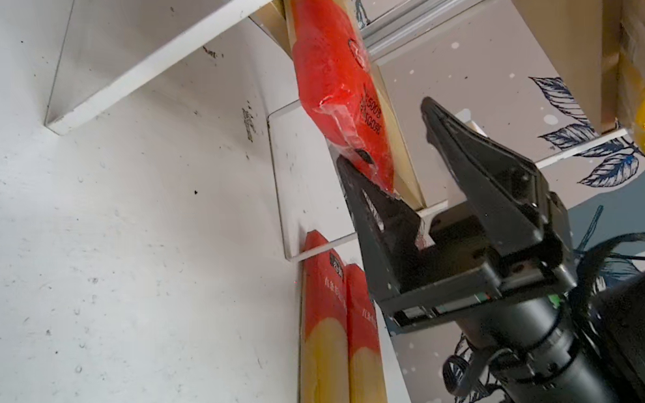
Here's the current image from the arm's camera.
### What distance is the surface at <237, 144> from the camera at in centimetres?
49.1

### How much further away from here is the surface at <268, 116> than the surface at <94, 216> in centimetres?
32.2

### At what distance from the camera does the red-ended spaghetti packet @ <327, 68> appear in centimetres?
20.9

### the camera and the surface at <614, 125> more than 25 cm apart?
yes

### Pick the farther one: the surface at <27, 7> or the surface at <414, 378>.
surface at <414, 378>

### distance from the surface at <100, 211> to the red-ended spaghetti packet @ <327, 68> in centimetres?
17.8

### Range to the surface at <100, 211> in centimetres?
28.1

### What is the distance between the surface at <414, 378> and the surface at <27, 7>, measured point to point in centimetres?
71.7

